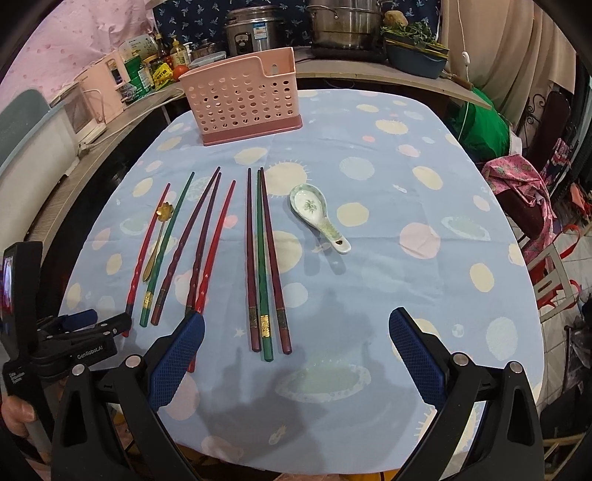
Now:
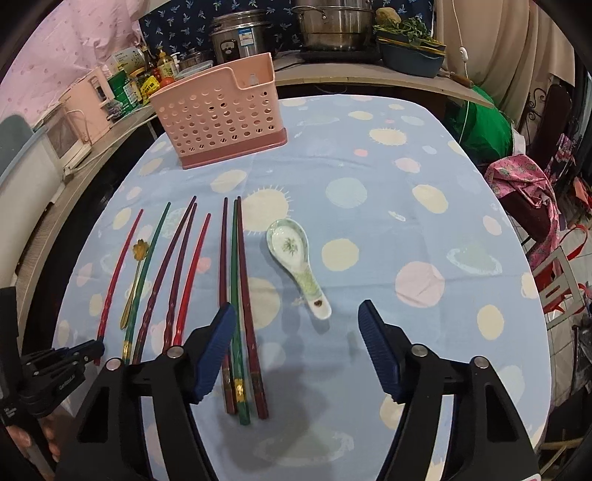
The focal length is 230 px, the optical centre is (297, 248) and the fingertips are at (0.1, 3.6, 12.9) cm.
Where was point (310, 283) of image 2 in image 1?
[331, 230]
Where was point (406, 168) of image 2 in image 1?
[407, 153]
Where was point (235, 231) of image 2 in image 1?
[259, 194]
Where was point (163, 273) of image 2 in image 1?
[189, 230]
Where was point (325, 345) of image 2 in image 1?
[343, 283]
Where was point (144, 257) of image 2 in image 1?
[168, 218]
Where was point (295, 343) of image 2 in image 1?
[316, 282]
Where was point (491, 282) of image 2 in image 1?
[481, 246]
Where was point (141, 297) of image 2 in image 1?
[165, 252]
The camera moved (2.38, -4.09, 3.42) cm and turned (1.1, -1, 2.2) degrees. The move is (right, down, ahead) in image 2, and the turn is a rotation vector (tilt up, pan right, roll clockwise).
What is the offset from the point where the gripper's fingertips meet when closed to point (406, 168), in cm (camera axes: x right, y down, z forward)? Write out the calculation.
Same point in image 1: (407, 153)
Lens distortion: too large to triangulate
Depth ≈ 26.7 cm
Right of the camera ≈ 14.4 cm
Down from the camera ≈ -10.7 cm
Offset = (right, down, depth) - fingertips = (14.4, -10.7, 26.7) - (0.1, 3.6, 12.9) = (14.3, -14.3, 13.8) cm
Between the fingers? no
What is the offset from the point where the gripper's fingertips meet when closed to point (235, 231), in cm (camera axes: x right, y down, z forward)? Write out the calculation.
Same point in image 1: (259, 194)
Lens distortion: small
Without the rotation = (259, 194) rotated by (-1.1, 1, -2.2) degrees = (261, 200)
Parallax in y = 200 - 231 = -31 px
Pixels from centre = 200 - 248 = -48 px
Depth = (focal length × move down - pixels from centre × move ahead) / parallax = (230 × (-4.09) - (-48) × 3.42) / (-31) = (-940.7 - (-164.16)) / (-31) = -776.54 / (-31) = 25.0 cm
Right of the camera ≈ -7.0 cm
Down from the camera ≈ -1.9 cm
Offset = (right, down, depth) - fingertips = (-7.0, -1.9, 25.0) - (0.1, 3.6, 12.9) = (-7.1, -5.5, 12.1) cm
Between the fingers? no
